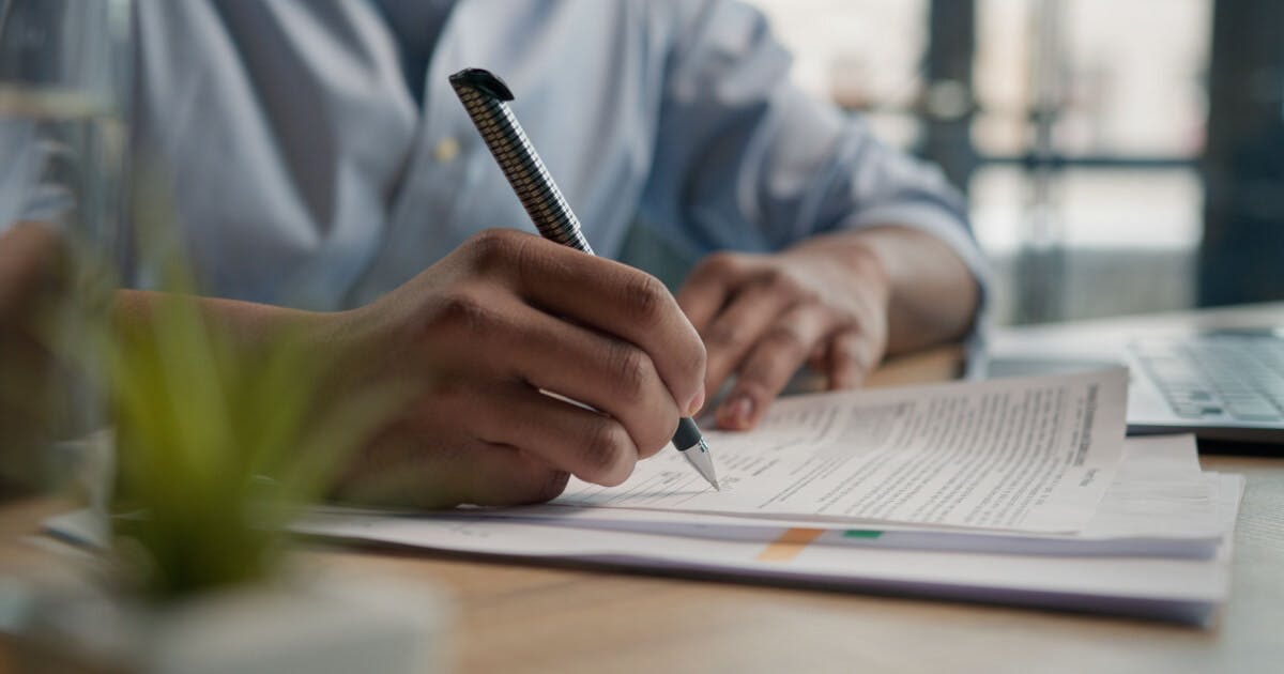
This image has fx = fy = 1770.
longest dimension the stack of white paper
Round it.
11 in

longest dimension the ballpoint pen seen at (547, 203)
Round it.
6 in

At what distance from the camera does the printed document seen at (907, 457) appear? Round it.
23 in

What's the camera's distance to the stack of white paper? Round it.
20 in

